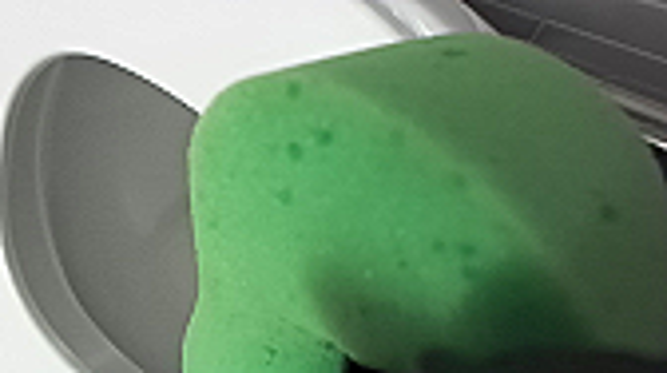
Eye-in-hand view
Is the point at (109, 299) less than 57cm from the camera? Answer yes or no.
yes
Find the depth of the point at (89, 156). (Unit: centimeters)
33.4cm
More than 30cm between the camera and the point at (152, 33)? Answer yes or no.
no
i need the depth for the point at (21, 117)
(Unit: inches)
9.4in
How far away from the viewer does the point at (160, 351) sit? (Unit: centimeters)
32.3cm
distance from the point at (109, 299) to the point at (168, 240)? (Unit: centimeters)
8.8cm
